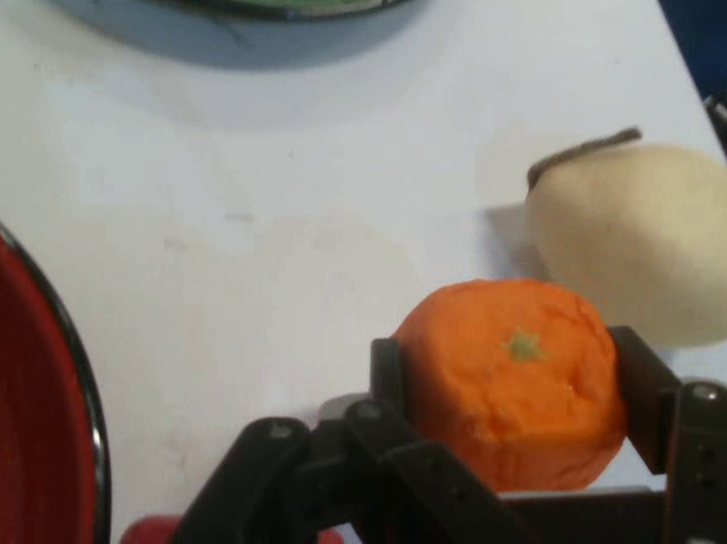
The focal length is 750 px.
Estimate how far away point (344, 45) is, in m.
0.33
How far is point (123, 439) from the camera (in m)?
0.24
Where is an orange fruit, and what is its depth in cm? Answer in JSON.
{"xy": [514, 375], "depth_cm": 15.8}
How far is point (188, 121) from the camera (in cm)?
29.0
